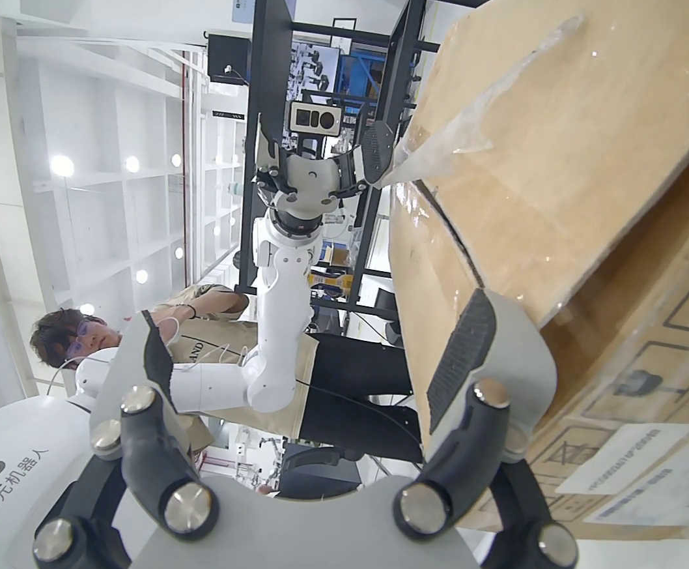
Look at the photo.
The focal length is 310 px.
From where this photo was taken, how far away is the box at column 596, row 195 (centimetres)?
Its depth is about 8.5 centimetres.
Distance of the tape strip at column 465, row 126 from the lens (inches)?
It's about 6.7 inches away.
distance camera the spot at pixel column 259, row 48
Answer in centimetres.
The depth is 71.5 centimetres.
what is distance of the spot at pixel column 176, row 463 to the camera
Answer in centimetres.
It's roughly 6.4 centimetres from the lens.
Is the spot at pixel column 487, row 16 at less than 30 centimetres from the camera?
yes
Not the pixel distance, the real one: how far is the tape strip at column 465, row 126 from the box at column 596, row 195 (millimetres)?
approx 103 millimetres
